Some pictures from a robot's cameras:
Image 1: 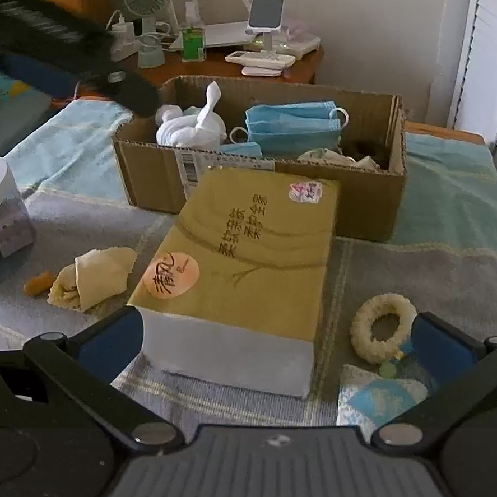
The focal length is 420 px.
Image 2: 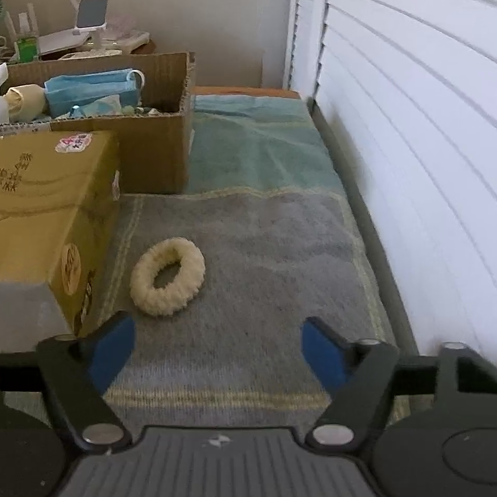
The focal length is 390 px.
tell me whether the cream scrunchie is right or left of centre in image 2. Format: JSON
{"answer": "left"}

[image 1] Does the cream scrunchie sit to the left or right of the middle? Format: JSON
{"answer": "right"}

